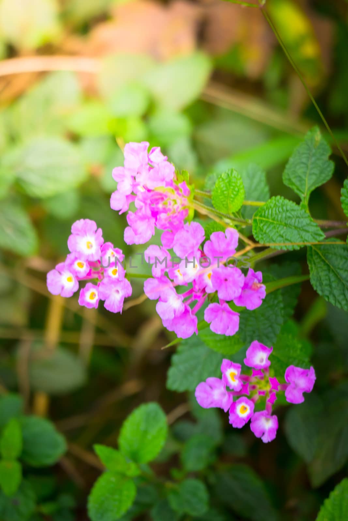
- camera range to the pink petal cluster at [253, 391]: 7.0 inches
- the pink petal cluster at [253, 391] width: 1.2 inches
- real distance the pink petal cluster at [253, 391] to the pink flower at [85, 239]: 2.4 inches
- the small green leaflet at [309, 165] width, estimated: 0.5 inches
